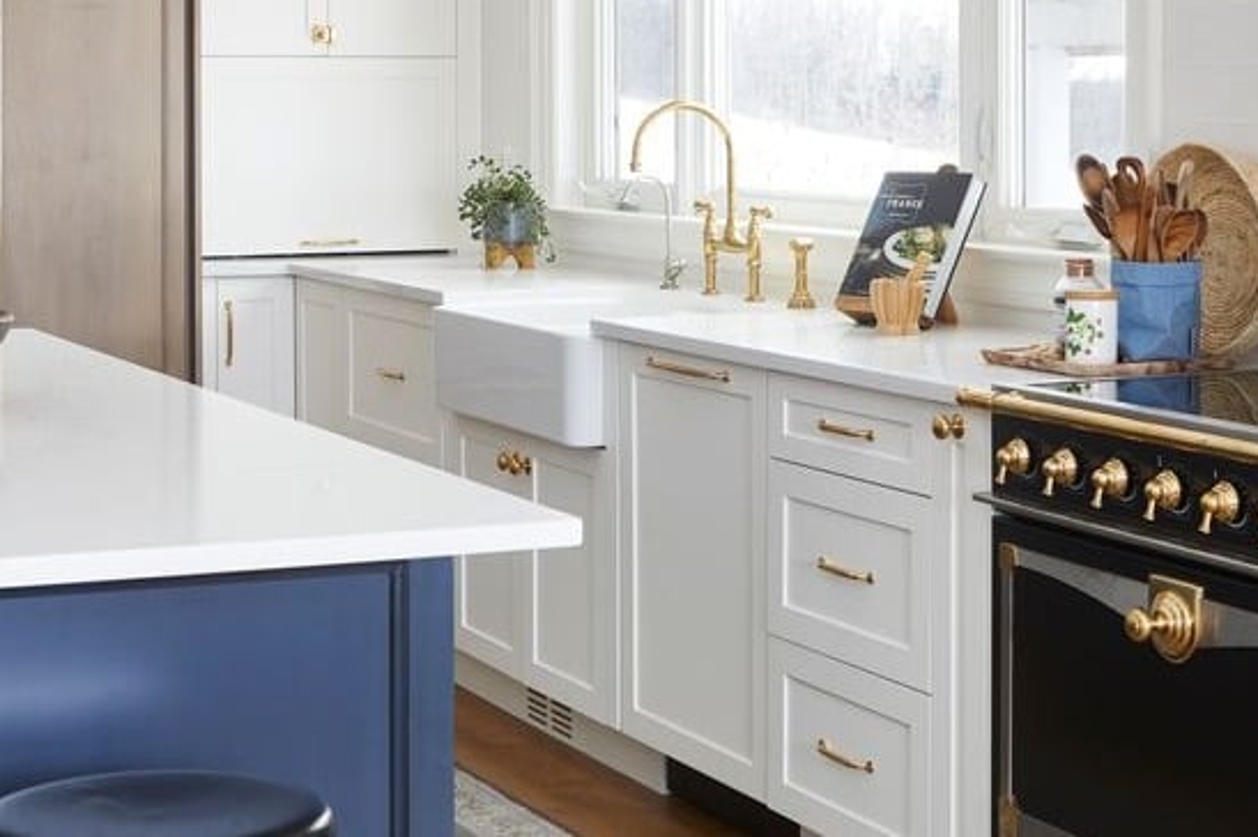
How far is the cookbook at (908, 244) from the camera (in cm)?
467.2
